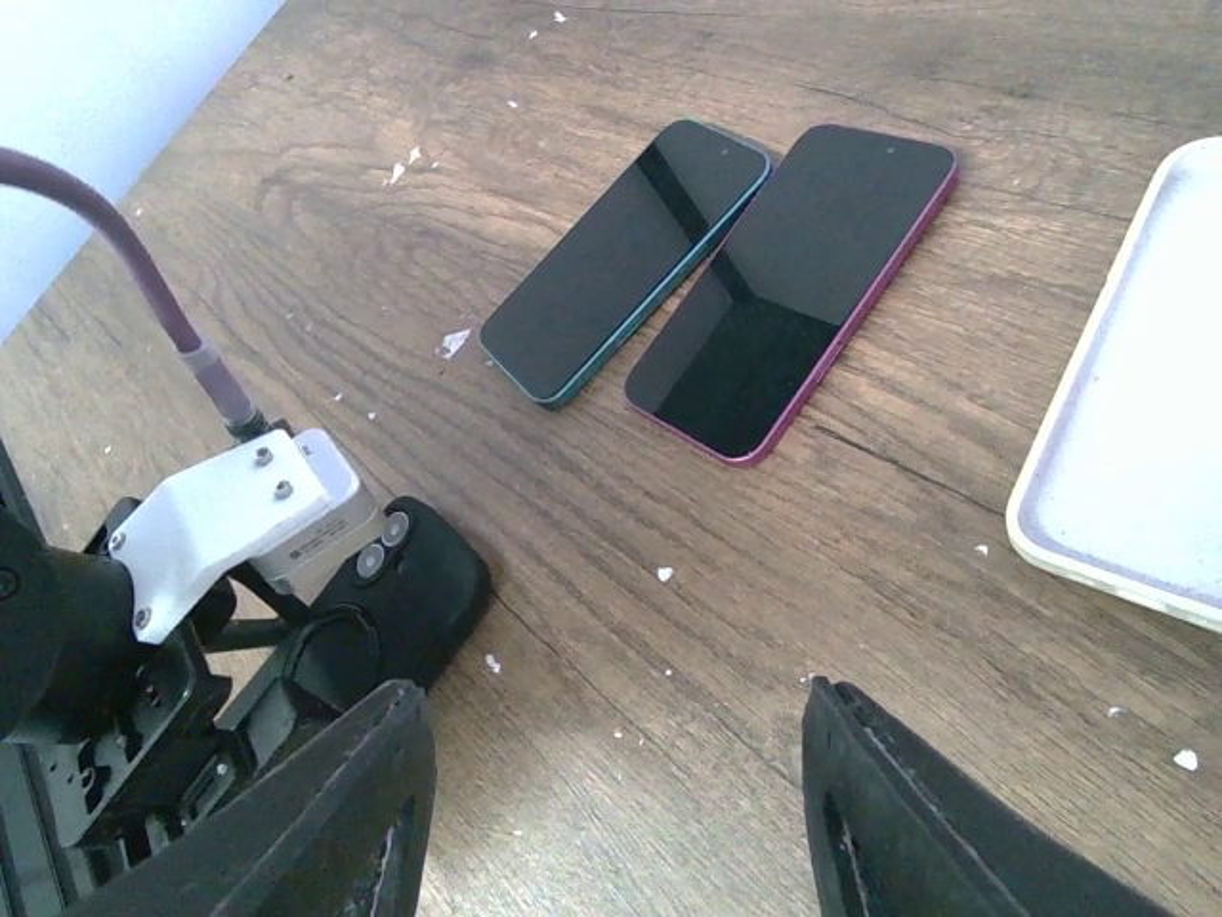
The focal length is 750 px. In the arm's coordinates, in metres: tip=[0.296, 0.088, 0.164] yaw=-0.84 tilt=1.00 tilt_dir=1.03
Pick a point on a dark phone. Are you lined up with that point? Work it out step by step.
Dark phone: pixel (663, 214)
Where the gripper would land if it went straight down: (835, 801)
Gap right in the picture ~ -0.042 m
Gap up in the picture ~ 0.241 m
Picture right, in the arm's axes = (cos(yaw), sin(yaw)) = (cos(-0.84), sin(-0.84)) = (0.667, -0.745)
Picture up, in the arm's axes = (-sin(yaw), cos(yaw)) = (0.745, 0.667)
Move = gap right * picture right + gap up * picture up = -0.042 * (0.667, -0.745) + 0.241 * (0.745, 0.667) = (0.152, 0.192) m
New position = tip + move = (0.296, 0.088) + (0.152, 0.192) = (0.448, 0.280) m
Length of the move = sqrt(0.152**2 + 0.192**2) = 0.245 m
Lined up (within 0.02 m)? 0.245 >= 0.02, so no
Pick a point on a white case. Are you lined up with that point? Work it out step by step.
White case: pixel (1114, 507)
Where the gripper would land if it went straight down: (835, 801)
Gap right in the picture ~ 0.090 m
Gap up in the picture ~ 0.075 m
Picture right, in the arm's axes = (cos(yaw), sin(yaw)) = (cos(-0.84), sin(-0.84)) = (0.667, -0.745)
Picture up, in the arm's axes = (-sin(yaw), cos(yaw)) = (0.745, 0.667)
Move = gap right * picture right + gap up * picture up = 0.090 * (0.667, -0.745) + 0.075 * (0.745, 0.667) = (0.116, -0.017) m
New position = tip + move = (0.296, 0.088) + (0.116, -0.017) = (0.412, 0.071) m
Length of the move = sqrt(0.116**2 + (-0.017)**2) = 0.117 m
Lined up (within 0.02 m)? 0.117 >= 0.02, so no
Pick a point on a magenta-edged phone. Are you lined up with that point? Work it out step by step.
Magenta-edged phone: pixel (846, 205)
Where the gripper would land if it went straight down: (835, 801)
Gap right in the picture ~ 0.035 m
Gap up in the picture ~ 0.212 m
Picture right, in the arm's axes = (cos(yaw), sin(yaw)) = (cos(-0.84), sin(-0.84)) = (0.667, -0.745)
Picture up, in the arm's axes = (-sin(yaw), cos(yaw)) = (0.745, 0.667)
Move = gap right * picture right + gap up * picture up = 0.035 * (0.667, -0.745) + 0.212 * (0.745, 0.667) = (0.181, 0.115) m
New position = tip + move = (0.296, 0.088) + (0.181, 0.115) = (0.477, 0.203) m
Length of the move = sqrt(0.181**2 + 0.115**2) = 0.214 m
Lined up (within 0.02 m)? 0.214 >= 0.02, so no
